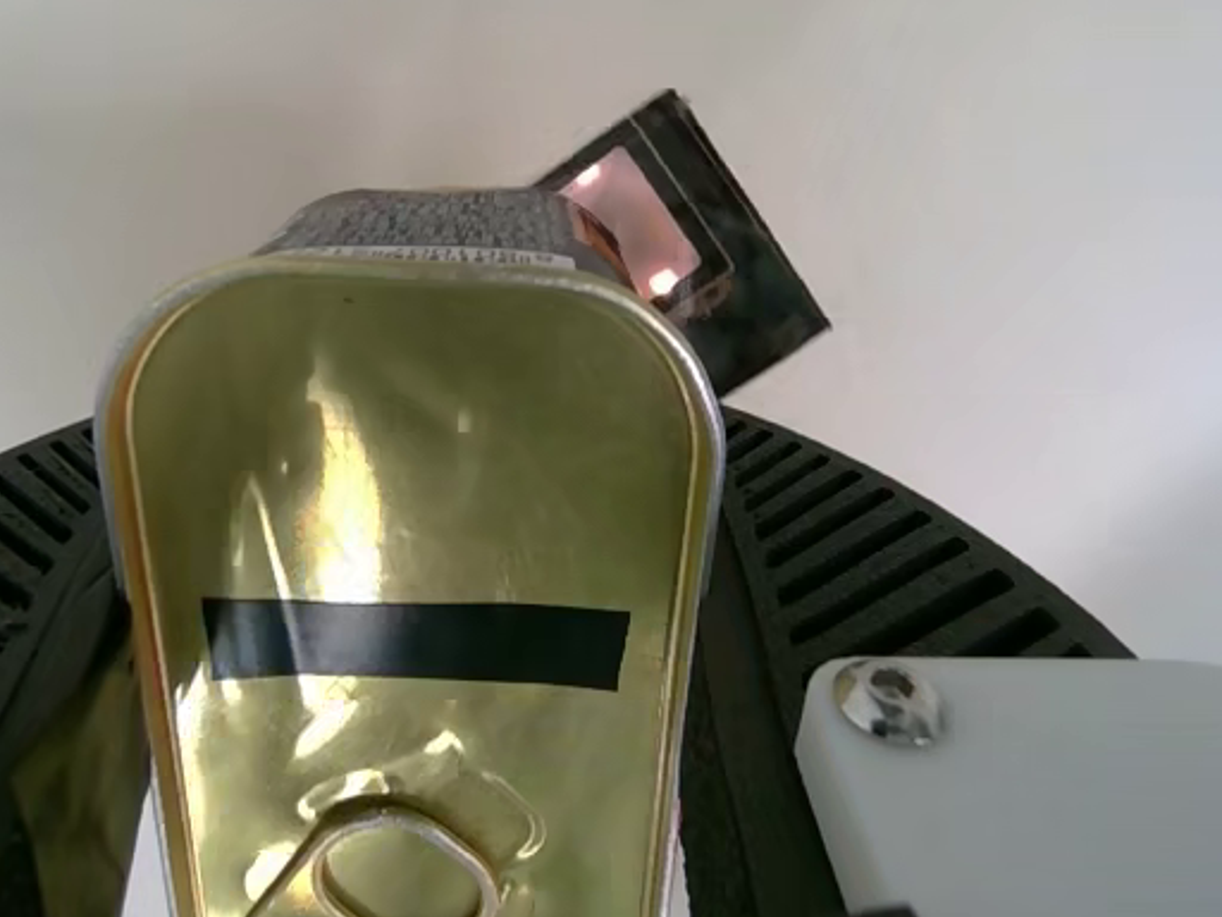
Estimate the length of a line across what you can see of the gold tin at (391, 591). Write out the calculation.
Actual span ≈ 5.7 cm
Edge pixels: (127, 591), (698, 591)
Span in pixels = 698 − 127 = 571 px
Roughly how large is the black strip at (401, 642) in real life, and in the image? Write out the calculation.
Actual span ≈ 4.3 cm
Edge pixels: (207, 638), (623, 648)
Span in pixels = √((623 − 207)² + (648 − 638)²) = 416 px
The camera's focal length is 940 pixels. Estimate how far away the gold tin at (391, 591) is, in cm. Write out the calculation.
Distance from the camera = focal length × actual span ÷ span in pixels = 940 × 5.7 ÷ 571 = 9.4 cm
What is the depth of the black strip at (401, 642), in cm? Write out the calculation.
Distance from the camera = focal length × actual span ÷ span in pixels = 940 × 4.3 ÷ 416 = 9.7 cm
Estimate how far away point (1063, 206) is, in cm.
18.0
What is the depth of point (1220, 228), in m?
0.180
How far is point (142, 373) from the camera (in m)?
0.087
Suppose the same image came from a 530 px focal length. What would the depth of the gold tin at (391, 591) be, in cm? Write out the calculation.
Distance from the camera = focal length × actual span ÷ span in pixels = 530 × 5.7 ÷ 571 = 5.3 cm
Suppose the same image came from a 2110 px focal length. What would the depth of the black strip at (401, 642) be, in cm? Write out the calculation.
Distance from the camera = focal length × actual span ÷ span in pixels = 2110 × 4.3 ÷ 416 = 21.8 cm
